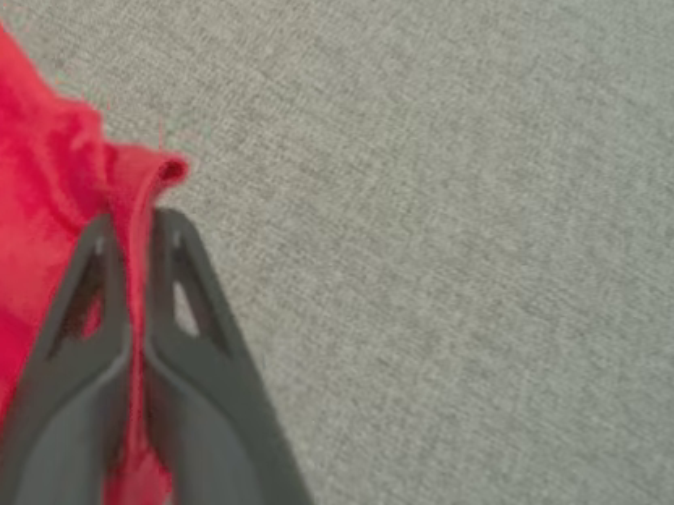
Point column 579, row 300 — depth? 19.2 cm.
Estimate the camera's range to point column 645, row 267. 20.4 cm.
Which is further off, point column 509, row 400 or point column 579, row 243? Point column 579, row 243.
